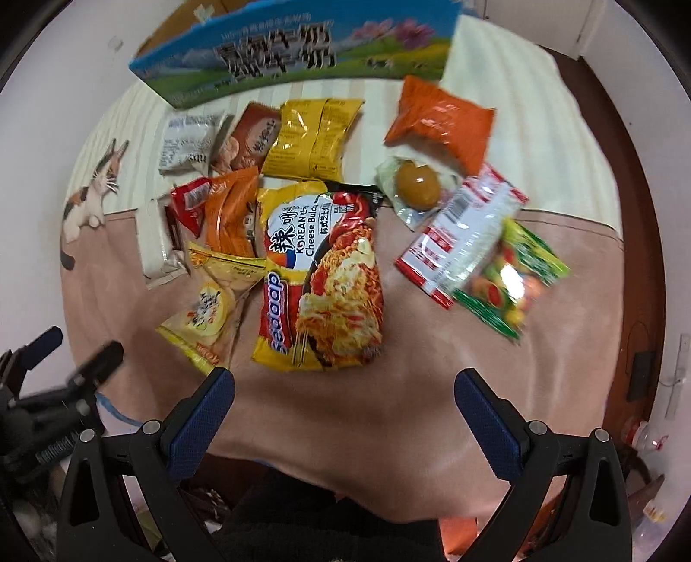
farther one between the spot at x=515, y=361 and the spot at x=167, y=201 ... the spot at x=167, y=201
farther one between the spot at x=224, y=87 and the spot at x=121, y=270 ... the spot at x=121, y=270
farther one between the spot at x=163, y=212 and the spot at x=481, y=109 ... the spot at x=163, y=212
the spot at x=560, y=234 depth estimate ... 8.8in
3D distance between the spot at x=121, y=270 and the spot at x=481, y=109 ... 21.5in
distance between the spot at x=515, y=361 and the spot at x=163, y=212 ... 18.1in
